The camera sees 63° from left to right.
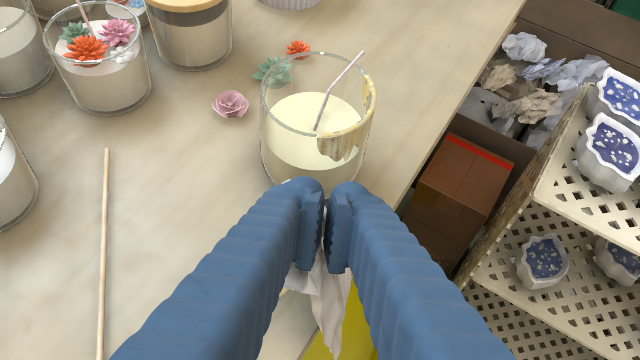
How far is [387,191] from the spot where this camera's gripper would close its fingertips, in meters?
0.119

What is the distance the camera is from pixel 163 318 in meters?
0.120

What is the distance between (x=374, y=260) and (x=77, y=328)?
22.8 cm

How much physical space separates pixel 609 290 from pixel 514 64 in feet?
1.859

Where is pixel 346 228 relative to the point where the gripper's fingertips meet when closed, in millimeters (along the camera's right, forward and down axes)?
(11, -34, 0)

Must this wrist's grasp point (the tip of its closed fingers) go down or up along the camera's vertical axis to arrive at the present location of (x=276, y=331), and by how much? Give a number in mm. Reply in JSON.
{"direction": "down", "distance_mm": 74}

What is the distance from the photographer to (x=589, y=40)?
3.945 ft

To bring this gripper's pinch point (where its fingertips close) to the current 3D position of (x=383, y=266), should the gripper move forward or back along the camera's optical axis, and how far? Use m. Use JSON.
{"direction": "back", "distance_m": 0.117}

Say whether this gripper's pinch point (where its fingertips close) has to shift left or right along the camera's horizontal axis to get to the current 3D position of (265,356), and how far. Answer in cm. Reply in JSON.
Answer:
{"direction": "left", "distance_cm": 3.7}

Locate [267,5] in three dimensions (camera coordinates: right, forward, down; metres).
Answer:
(-0.052, 0.517, -0.172)

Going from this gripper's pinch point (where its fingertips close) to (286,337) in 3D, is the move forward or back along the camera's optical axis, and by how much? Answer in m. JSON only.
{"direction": "forward", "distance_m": 0.037}

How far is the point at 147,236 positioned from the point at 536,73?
1.027 metres

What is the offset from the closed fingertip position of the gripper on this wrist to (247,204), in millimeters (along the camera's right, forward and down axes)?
(-57, 91, -6)

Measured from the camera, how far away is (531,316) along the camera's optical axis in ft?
3.551

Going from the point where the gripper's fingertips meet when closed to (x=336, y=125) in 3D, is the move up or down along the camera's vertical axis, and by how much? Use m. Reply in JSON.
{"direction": "up", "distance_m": 0.064}

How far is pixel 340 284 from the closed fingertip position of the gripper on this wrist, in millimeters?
76

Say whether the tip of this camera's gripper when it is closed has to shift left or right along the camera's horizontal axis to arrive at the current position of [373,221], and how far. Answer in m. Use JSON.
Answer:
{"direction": "right", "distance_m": 0.022}

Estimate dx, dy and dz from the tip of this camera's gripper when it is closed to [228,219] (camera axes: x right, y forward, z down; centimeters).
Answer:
(-6.9, 8.2, 0.5)

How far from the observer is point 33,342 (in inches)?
12.82

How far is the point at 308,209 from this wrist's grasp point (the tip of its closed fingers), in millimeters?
37
